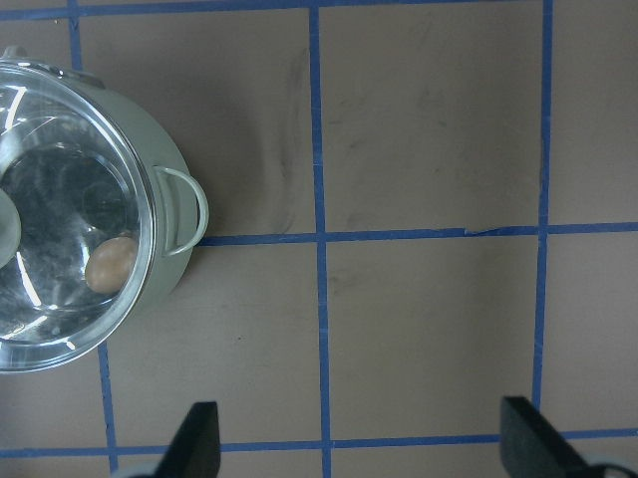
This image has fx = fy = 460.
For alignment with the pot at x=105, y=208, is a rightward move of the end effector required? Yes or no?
No

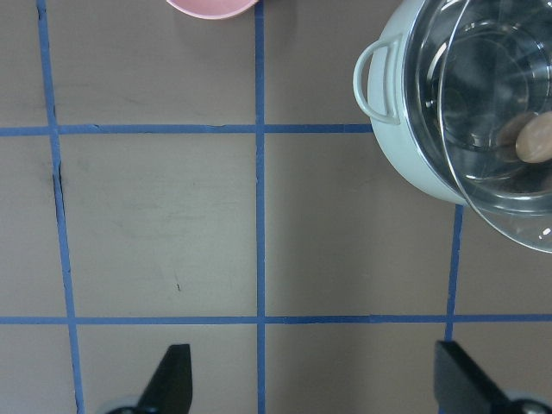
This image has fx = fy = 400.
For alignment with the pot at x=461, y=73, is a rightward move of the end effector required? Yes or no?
Yes

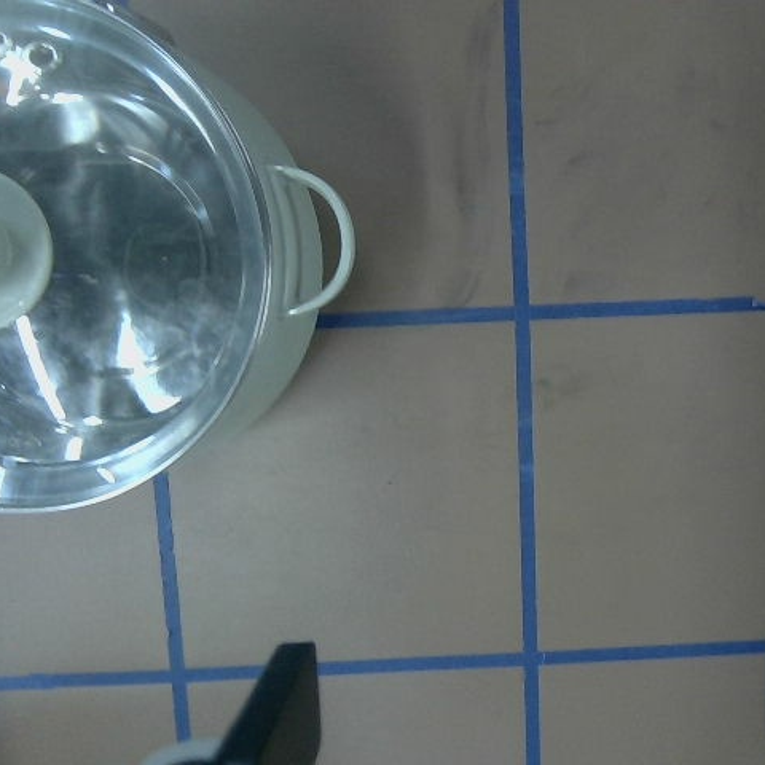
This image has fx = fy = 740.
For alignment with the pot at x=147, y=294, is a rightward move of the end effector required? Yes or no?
No

